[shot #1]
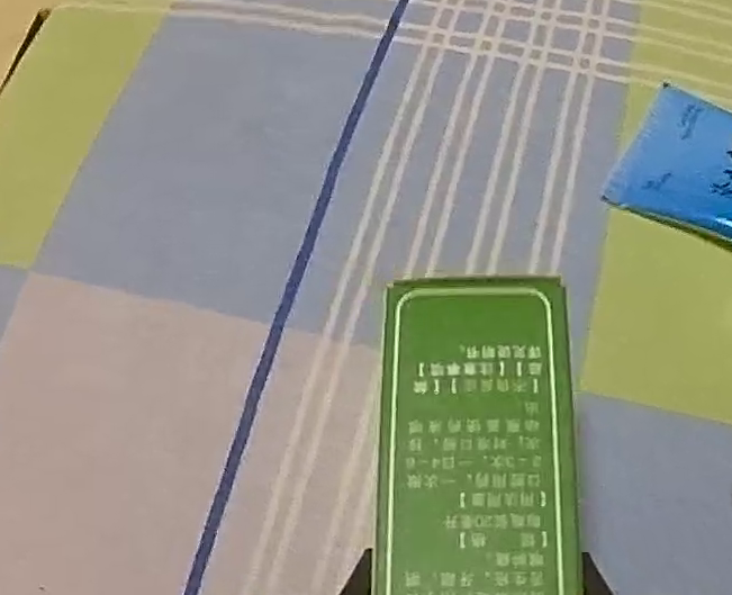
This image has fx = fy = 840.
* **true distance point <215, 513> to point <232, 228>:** 0.074 m
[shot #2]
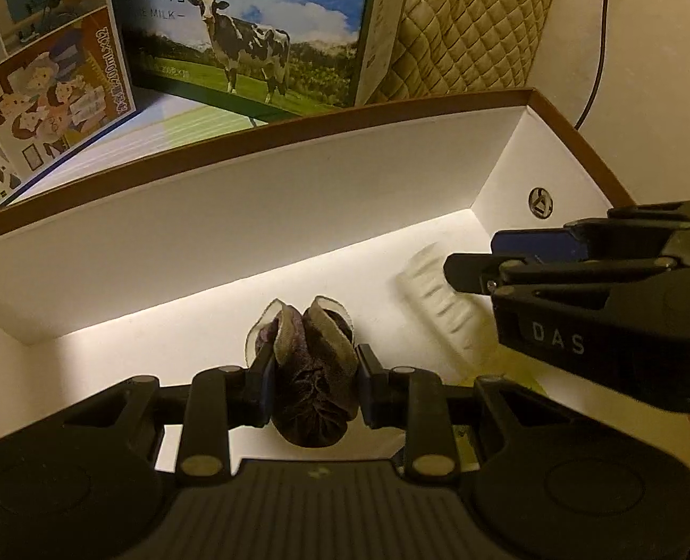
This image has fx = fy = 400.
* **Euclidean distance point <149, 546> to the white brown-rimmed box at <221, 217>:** 0.157 m
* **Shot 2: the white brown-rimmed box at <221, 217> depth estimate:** 0.179 m
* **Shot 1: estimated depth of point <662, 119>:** 0.216 m
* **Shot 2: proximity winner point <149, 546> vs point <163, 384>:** Point <149, 546>
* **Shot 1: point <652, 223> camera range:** 0.204 m
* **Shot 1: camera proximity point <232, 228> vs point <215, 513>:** Point <215, 513>
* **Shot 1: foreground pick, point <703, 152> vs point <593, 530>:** Point <593, 530>
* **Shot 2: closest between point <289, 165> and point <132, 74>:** Point <289, 165>
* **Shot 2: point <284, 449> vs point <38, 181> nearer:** Point <284, 449>
